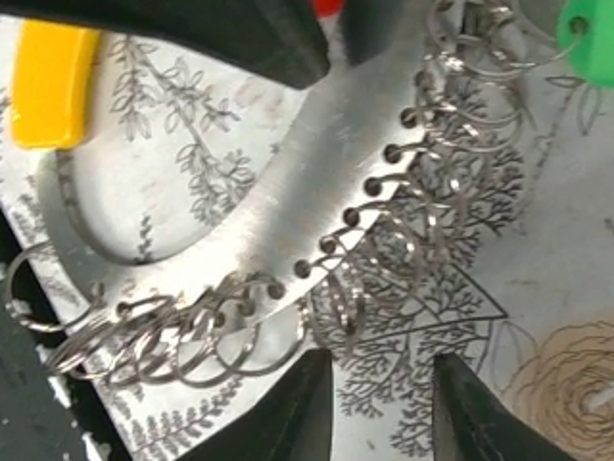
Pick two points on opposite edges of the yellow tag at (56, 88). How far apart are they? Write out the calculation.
Real span ~ 1.8 cm
Edges: (10, 81), (91, 94)
Span in pixels = sqrt((91 - 10)**2 + (94 - 81)**2) = 82 px
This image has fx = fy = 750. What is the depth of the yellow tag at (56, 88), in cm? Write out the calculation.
Depth = focal length * real span / span in pixels = 750 * 1.8 / 82 = 16.5 cm
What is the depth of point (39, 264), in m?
0.18
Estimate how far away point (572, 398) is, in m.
0.16
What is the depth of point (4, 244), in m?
0.19
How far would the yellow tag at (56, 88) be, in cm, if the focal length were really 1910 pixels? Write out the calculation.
Depth = focal length * real span / span in pixels = 1910 * 1.8 / 82 = 41.9 cm
